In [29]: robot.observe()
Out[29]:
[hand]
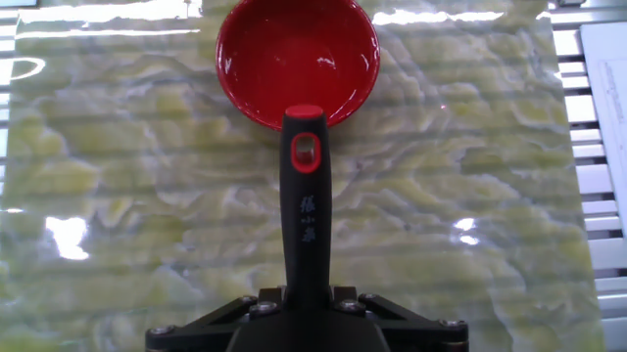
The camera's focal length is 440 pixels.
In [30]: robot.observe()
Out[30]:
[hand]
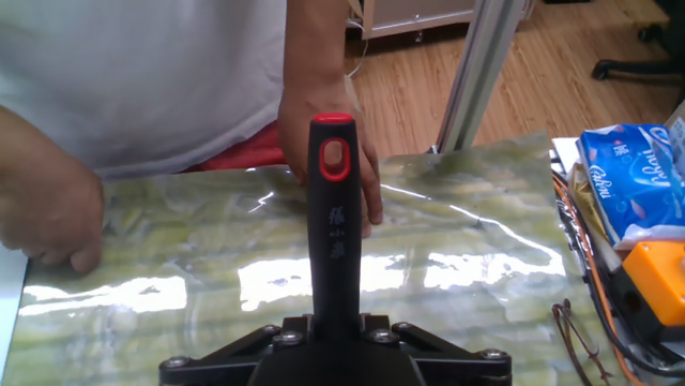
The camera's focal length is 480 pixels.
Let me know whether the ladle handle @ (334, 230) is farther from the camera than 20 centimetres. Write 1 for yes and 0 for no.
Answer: 0
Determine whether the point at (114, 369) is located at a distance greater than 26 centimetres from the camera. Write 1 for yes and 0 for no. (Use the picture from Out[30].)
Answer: 1
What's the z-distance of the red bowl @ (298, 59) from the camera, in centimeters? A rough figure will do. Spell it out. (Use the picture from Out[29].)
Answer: forty-eight centimetres
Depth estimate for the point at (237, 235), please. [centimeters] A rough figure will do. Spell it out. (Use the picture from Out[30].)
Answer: fifty-four centimetres
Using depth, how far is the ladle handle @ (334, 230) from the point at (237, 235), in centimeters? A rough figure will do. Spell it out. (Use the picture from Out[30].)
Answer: forty-two centimetres
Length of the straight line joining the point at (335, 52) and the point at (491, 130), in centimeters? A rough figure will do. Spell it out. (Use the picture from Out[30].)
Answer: one hundred forty-four centimetres
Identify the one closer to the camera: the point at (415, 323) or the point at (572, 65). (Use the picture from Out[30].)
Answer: the point at (415, 323)
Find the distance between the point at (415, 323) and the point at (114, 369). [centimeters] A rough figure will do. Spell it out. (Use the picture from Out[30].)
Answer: twenty-nine centimetres
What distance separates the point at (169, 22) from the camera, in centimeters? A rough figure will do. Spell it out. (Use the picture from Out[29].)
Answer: fifty centimetres
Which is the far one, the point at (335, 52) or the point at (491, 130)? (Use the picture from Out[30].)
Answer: the point at (491, 130)
